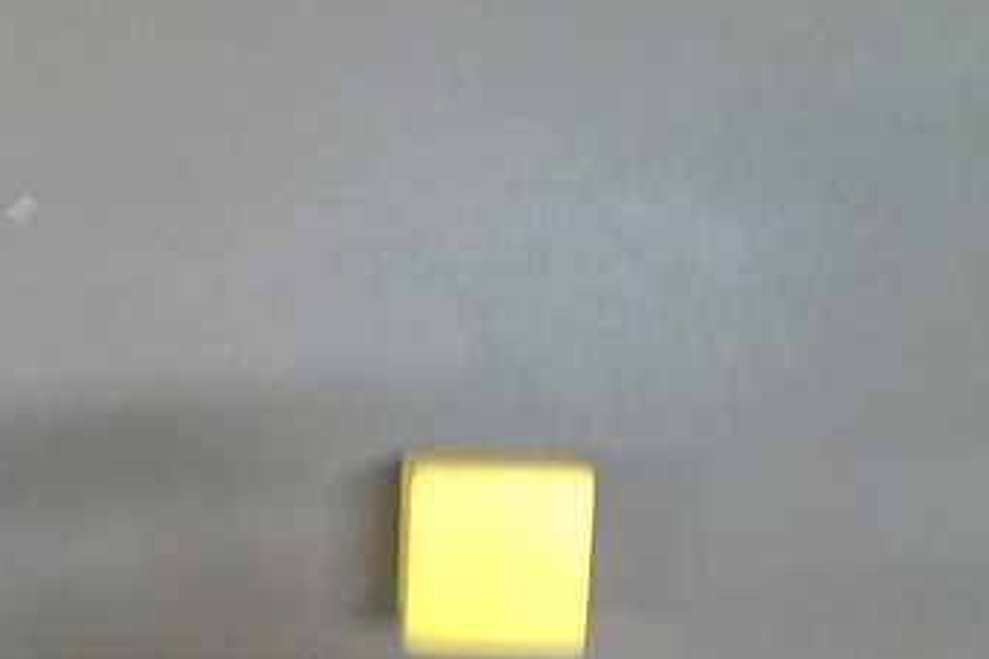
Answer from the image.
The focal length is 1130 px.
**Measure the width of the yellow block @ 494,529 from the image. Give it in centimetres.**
5.1

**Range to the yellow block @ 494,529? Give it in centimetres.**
30.3

